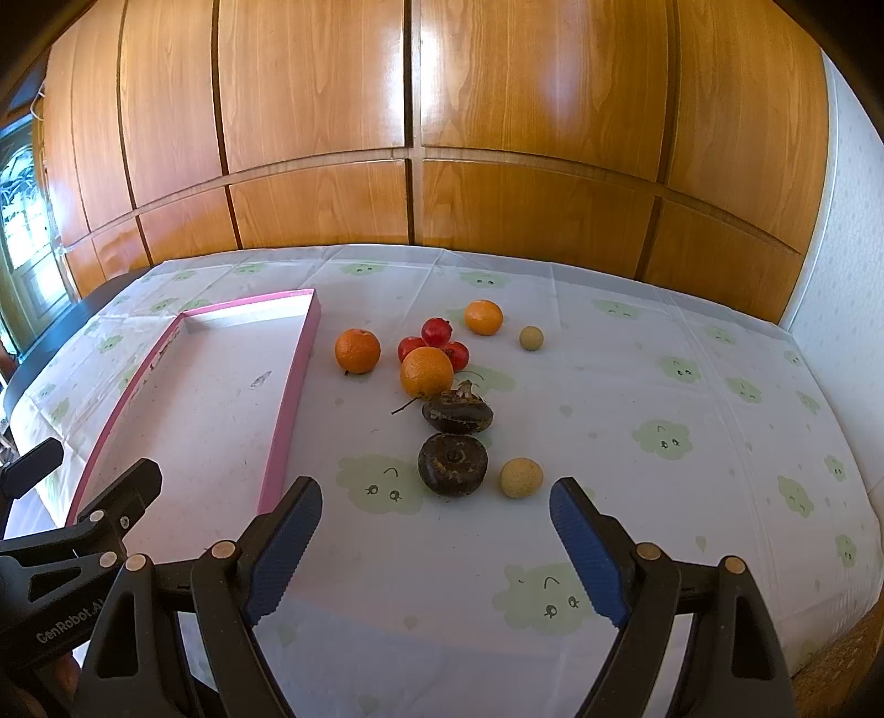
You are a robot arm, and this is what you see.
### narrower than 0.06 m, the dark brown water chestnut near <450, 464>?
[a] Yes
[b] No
[a]

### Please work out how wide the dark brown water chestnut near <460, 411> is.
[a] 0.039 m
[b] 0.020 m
[a]

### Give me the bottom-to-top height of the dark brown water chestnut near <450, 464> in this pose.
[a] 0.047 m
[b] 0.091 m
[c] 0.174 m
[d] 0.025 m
[d]

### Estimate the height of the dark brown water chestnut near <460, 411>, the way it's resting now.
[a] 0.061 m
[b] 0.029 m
[b]

